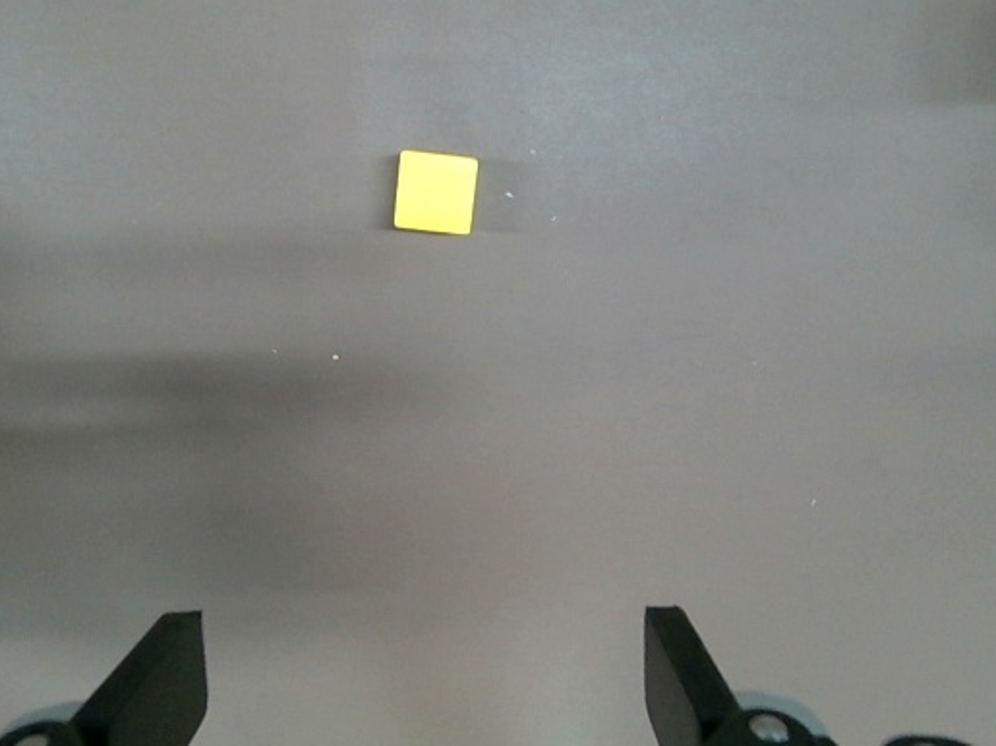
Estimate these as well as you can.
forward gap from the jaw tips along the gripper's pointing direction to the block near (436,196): 33 cm.
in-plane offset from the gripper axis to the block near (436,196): Left: 1 cm, then up: 12 cm.
